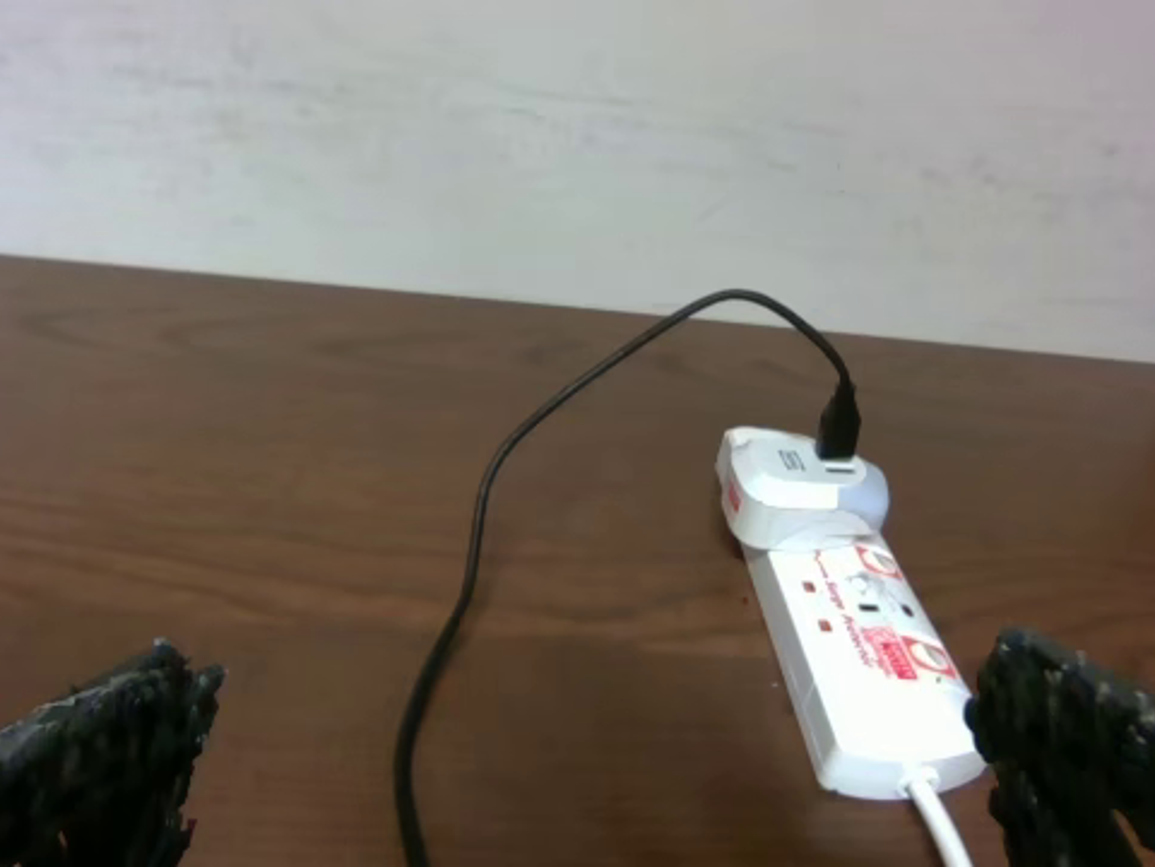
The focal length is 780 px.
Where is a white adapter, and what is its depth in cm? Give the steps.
Pixel: (872, 677)
Edge pixels: (786, 433), (915, 799)
Size in pixels = sqrt((915 - 786)**2 + (799 - 433)**2) = 388 px
True size ~ 15.6 cm
Distance from the camera = focal length * true size / size in pixels = 780 * 15.6 / 388 = 31.4 cm
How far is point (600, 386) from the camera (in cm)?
51.4
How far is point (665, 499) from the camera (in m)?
0.416
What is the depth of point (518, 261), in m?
0.595
